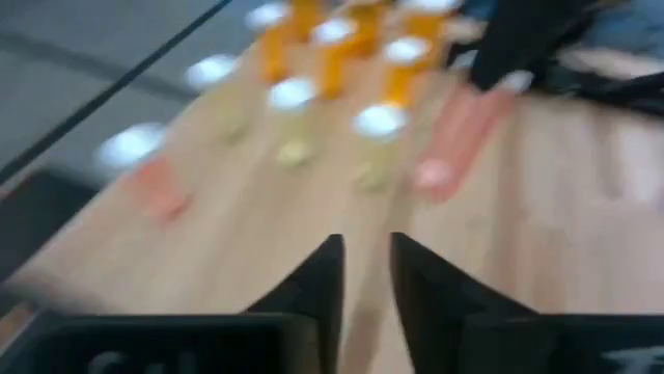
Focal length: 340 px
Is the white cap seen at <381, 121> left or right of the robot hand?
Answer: The white cap seen at <381, 121>? right.
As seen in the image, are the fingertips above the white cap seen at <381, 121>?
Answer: No.
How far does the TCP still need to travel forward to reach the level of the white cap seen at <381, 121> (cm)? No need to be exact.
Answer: 11 centimeters.
